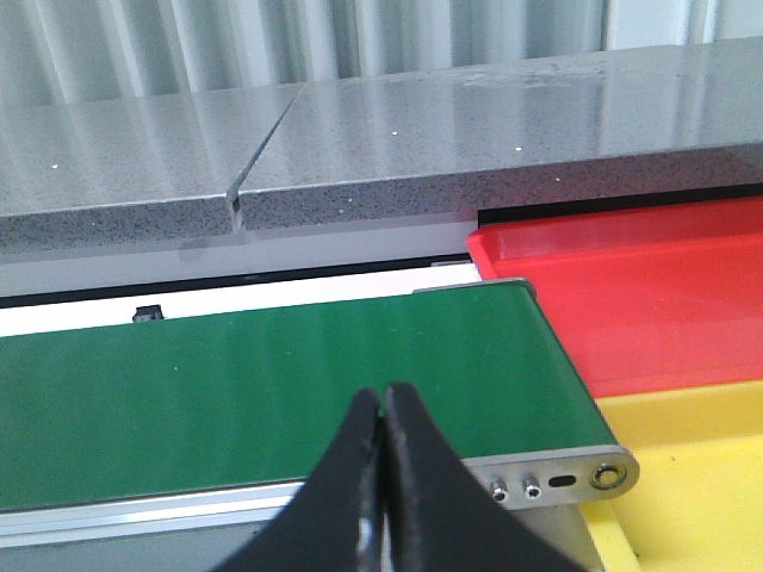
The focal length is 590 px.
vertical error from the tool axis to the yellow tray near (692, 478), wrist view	Down: 14.3 centimetres.
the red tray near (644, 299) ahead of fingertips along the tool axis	34.4 centimetres.
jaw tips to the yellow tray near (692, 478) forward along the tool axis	16.1 centimetres.
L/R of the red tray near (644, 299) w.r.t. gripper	Right.
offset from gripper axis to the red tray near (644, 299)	Right: 21.0 centimetres; down: 11.8 centimetres.
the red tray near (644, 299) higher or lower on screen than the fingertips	Higher.
